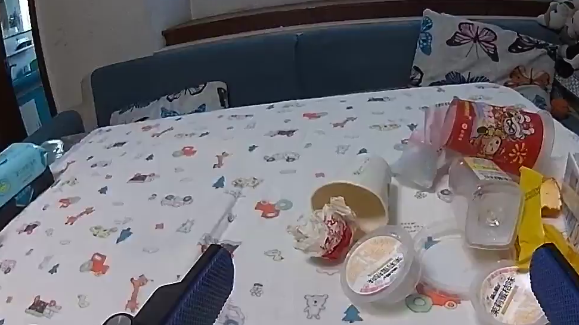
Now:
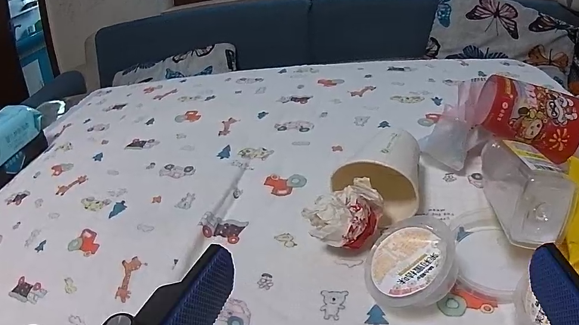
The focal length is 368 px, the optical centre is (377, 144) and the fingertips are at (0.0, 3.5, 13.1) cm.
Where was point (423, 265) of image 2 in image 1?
[389, 267]
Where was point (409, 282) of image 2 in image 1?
[377, 281]
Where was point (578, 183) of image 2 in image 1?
[526, 190]
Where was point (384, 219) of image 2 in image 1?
[359, 233]
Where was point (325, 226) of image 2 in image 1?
[306, 239]
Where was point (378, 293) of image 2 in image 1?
[351, 293]
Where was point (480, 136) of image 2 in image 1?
[447, 156]
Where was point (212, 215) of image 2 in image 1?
[209, 236]
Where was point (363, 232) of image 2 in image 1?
[339, 243]
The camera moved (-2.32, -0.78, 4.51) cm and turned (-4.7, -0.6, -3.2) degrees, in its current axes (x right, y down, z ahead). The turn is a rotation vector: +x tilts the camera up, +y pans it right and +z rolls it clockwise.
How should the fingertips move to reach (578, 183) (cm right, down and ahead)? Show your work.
Same point in image 1: (526, 190)
Lens distortion: too large to triangulate
Estimated depth ≈ 24.4 cm
Right of the camera ≈ 15.0 cm
Down from the camera ≈ 2.9 cm
From the fingertips = (right, down, depth) - fingertips = (15.0, 2.9, 24.4) - (0.0, 3.5, 13.1) = (15.0, -0.6, 11.3) cm
Would the fingertips close on that exact spot? no
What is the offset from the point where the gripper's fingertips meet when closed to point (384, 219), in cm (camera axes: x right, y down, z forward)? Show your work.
Same point in image 1: (359, 233)
Lens distortion: small
Without the rotation = (359, 233) rotated by (4.7, 0.6, 3.2) degrees = (359, 201)
Disparity in x = 359 - 384 = -25 px
Pixels from centre = 359 - 377 = -18 px
Depth = (focal length · move right - pixels from centre · move ahead) / disparity = (368 · (-2.32) - (-18) · 4.51) / (-25) = (-853.76 - (-81.18)) / (-25) = -772.58 / (-25) = 30.9 cm
Right of the camera = (x - centre x) · depth / focal length = (384 - 377) · 30.9 / 368 = 0.6 cm
Down from the camera = (y - centre y) · depth / focal length = (219 - 144) · 30.9 / 368 = 6.3 cm
From the fingertips = (right, down, depth) - fingertips = (0.6, 6.3, 30.9) - (0.0, 3.5, 13.1) = (0.6, 2.8, 17.8) cm
Would the fingertips close on that exact spot? no
